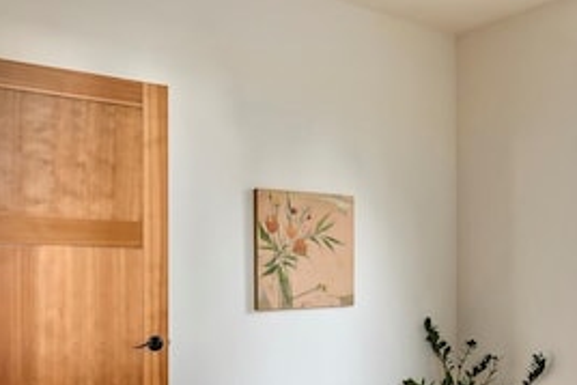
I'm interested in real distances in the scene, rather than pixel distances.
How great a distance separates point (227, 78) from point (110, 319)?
131cm

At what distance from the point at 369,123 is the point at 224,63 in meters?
0.92

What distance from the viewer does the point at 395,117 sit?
4335mm

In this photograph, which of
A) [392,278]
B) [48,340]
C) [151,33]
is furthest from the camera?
[392,278]

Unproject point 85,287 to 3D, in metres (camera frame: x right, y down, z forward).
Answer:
(-0.82, 0.40, 3.11)

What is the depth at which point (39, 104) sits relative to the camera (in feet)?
10.2

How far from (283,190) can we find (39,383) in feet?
4.91

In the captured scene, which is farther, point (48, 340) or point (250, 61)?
point (250, 61)

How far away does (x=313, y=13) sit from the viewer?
4.08 metres

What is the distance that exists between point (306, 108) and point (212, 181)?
0.71 metres

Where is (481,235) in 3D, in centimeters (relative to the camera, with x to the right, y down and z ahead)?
(115, 26, 432)

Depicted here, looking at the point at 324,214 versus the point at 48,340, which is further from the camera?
the point at 324,214

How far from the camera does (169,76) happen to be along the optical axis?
3.58 m

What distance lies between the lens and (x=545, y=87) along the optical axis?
400cm

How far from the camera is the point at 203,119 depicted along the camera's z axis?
3641mm

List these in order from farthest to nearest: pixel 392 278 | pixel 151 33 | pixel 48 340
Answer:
1. pixel 392 278
2. pixel 151 33
3. pixel 48 340

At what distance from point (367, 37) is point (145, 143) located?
1.56 metres

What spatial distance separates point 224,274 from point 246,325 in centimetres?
28

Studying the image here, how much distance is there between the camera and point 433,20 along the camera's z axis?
174 inches

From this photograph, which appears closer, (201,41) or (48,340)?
(48,340)

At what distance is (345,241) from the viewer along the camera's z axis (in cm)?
401

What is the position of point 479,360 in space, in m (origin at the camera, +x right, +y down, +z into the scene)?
(1.14, 1.00, 4.23)

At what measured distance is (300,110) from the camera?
3.97m
